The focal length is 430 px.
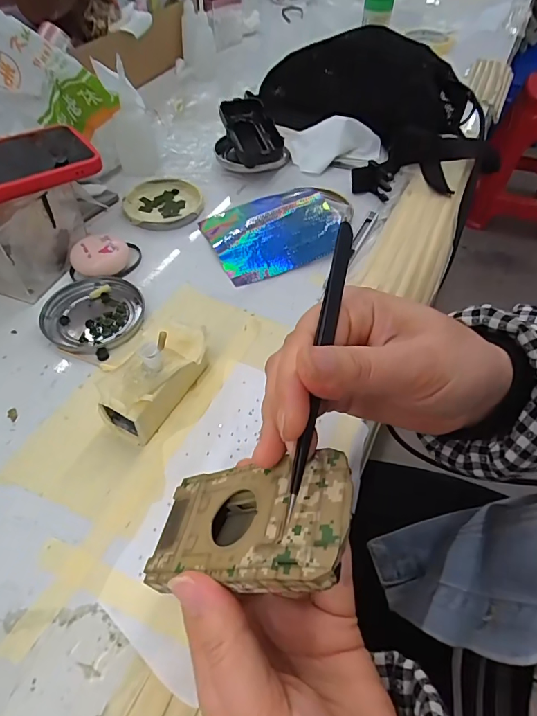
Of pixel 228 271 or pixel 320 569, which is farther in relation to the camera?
pixel 228 271

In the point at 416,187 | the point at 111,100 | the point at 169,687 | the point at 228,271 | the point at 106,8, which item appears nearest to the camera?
the point at 169,687

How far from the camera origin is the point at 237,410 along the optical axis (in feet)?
0.984

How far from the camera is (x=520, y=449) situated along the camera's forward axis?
0.731 ft

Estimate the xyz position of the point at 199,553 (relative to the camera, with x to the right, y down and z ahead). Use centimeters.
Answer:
(-2.8, 8.0, 17.4)

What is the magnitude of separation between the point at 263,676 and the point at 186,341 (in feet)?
0.649

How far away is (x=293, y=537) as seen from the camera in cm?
15.0

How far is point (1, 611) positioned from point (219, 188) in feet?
1.395

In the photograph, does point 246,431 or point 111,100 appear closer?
point 246,431

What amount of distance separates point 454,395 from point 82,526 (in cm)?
21.6

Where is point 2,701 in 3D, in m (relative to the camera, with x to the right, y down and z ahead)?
(-0.125, 0.161, 0.200)

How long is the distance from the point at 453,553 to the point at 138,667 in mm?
232

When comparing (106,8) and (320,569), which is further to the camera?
(106,8)

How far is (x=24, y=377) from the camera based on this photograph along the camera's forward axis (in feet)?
1.029

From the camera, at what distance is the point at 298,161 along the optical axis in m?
0.517

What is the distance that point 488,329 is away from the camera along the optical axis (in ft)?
0.766

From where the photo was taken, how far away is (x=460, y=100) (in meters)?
0.516

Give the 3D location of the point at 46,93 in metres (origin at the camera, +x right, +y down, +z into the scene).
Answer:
(-0.209, -0.248, 0.401)

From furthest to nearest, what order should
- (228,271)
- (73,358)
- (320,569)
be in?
(228,271), (73,358), (320,569)

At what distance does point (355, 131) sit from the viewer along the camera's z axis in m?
0.519

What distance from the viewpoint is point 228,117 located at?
514 mm

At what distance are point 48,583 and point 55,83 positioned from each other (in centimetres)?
42.0

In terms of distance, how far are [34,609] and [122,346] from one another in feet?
0.580
